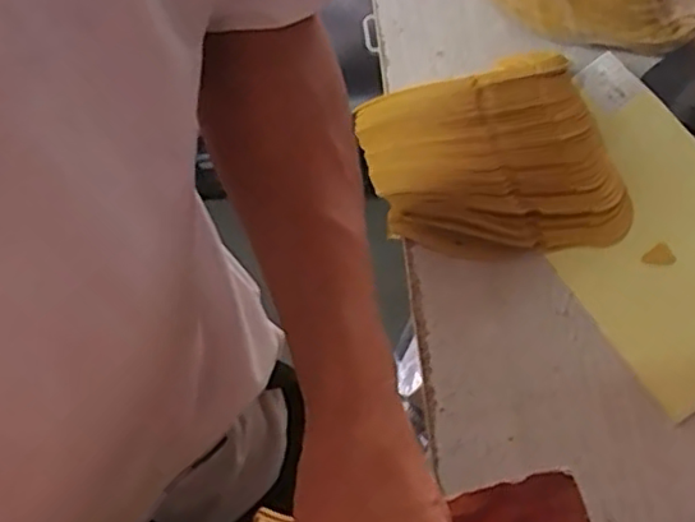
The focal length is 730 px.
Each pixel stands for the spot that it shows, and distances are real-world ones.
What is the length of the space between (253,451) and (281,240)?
223 mm

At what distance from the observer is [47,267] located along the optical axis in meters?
0.30

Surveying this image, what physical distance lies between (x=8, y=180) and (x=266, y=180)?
0.490 feet

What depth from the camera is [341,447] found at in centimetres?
36.2

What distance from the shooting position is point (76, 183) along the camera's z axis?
29.1 cm

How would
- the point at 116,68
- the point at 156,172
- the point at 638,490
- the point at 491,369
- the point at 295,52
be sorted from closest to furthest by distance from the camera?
the point at 116,68 → the point at 156,172 → the point at 295,52 → the point at 638,490 → the point at 491,369

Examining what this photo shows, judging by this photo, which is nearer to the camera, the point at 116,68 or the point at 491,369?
the point at 116,68

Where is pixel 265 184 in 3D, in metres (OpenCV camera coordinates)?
(-0.042, -0.041, 0.394)

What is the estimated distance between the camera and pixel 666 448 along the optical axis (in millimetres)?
589

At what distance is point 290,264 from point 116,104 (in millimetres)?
130

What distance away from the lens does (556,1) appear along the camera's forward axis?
0.78m

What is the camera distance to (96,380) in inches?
13.84

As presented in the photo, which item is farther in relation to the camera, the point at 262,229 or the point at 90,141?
the point at 262,229

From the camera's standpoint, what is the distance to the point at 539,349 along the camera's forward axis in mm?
647

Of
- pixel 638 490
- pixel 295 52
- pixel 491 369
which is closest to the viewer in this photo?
pixel 295 52

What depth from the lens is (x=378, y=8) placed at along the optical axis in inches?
35.00

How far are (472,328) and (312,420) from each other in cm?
32.1

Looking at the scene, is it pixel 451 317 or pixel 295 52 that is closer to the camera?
pixel 295 52

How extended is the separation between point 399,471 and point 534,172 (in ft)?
1.28

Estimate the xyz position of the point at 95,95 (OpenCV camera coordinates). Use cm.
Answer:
(-9.0, -6.1, 28.1)

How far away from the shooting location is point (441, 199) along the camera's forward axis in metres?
0.69

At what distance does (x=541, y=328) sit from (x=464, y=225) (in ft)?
0.40

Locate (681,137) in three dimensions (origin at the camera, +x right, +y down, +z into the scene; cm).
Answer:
(34.1, -12.6, 70.3)
